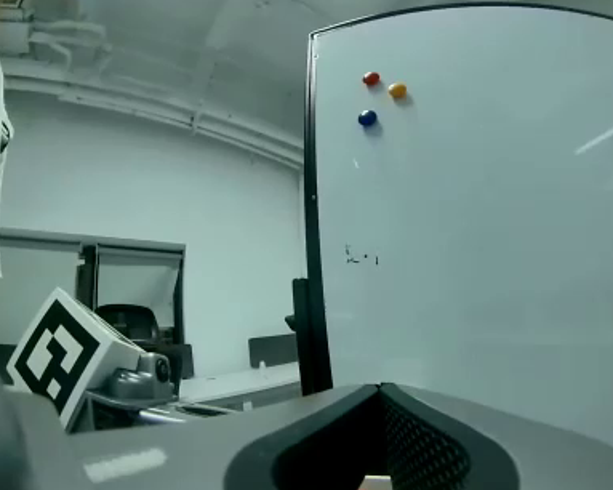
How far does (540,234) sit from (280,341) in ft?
6.671

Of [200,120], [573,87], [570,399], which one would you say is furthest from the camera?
[200,120]

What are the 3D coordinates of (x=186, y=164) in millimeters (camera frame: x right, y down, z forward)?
(-1107, -728, 2203)

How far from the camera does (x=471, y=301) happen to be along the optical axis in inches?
8.73

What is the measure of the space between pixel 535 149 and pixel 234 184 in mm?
2441

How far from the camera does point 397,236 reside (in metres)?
0.282

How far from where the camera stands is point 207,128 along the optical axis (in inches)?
83.36

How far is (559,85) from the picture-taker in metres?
0.219

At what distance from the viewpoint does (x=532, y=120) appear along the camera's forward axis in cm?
23.2

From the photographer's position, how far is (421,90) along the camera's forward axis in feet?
1.059

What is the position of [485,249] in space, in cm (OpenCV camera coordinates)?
(20.4, 0.1, 22.8)

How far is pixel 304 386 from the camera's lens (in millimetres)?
282

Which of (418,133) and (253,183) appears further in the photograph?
(253,183)

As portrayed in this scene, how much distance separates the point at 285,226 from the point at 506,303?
2464 millimetres

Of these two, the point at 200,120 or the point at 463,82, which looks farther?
the point at 200,120

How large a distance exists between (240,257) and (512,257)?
2.291 metres

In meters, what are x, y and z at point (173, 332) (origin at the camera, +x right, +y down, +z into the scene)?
(-1.219, 0.734, 2.087)

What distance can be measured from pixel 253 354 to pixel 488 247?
194.2 cm

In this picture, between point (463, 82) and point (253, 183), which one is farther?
point (253, 183)

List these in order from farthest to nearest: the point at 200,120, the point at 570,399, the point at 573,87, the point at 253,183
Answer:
the point at 253,183
the point at 200,120
the point at 573,87
the point at 570,399

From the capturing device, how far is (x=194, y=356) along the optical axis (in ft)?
6.494

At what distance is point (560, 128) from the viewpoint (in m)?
0.208

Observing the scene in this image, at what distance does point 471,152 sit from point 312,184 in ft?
0.747
